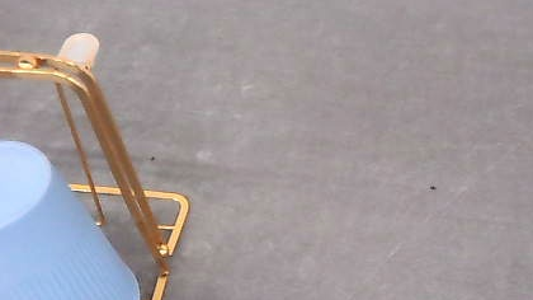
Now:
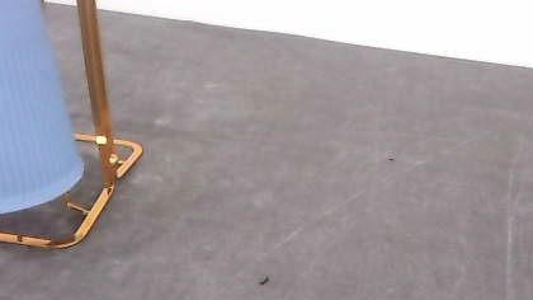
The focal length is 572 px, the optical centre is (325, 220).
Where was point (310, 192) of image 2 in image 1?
[351, 249]
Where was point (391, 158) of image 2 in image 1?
[433, 186]
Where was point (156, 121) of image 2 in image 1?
[198, 156]
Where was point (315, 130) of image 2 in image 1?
[355, 148]
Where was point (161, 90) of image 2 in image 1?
[198, 103]
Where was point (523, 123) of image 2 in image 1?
out of view
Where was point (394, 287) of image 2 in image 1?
out of view
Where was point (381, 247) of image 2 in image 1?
out of view
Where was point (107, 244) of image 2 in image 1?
out of view
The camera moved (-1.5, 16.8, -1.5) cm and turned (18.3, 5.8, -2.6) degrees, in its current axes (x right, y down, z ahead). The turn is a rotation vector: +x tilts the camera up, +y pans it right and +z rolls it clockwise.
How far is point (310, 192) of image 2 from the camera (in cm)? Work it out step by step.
In image 1: (351, 249)
Lens distortion: small
Without the rotation = (351, 249) rotated by (-18.3, -5.8, 2.6) degrees = (287, 442)
Parallax in y = 442 − 192 = 250 px
Pixels from centre = 442 − 220 = 222 px
Depth = (focal length × move down − pixels from centre × move ahead) / parallax = (572 × 16.8 − 222 × (-1.5)) / 250 = (9609.6 − (-333)) / 250 = 9942.6 / 250 = 39.8 cm
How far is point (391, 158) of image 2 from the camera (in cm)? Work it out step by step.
In image 1: (433, 186)
Lens distortion: small
Without the rotation = (433, 186) rotated by (-18.3, -5.8, 2.6) degrees = (373, 375)
Parallax in y = 375 − 158 = 217 px
Pixels from centre = 375 − 220 = 155 px
Depth = (focal length × move down − pixels from centre × move ahead) / parallax = (572 × 16.8 − 155 × (-1.5)) / 217 = (9609.6 − (-232.5)) / 217 = 9842.1 / 217 = 45.4 cm
